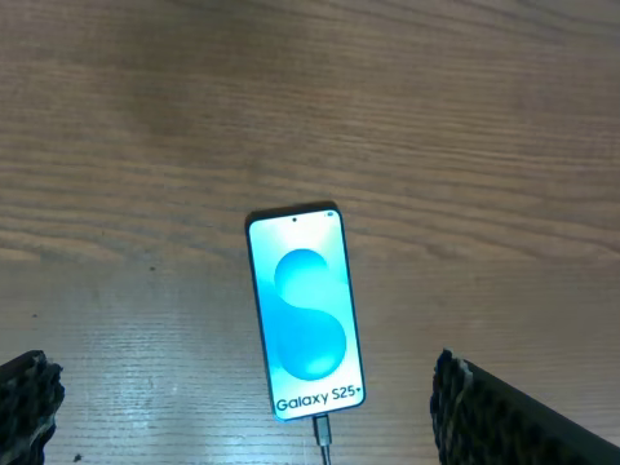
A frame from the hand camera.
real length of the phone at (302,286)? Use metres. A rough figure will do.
0.16 metres
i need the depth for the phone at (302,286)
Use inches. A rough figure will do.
13 inches
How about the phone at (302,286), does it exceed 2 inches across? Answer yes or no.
yes
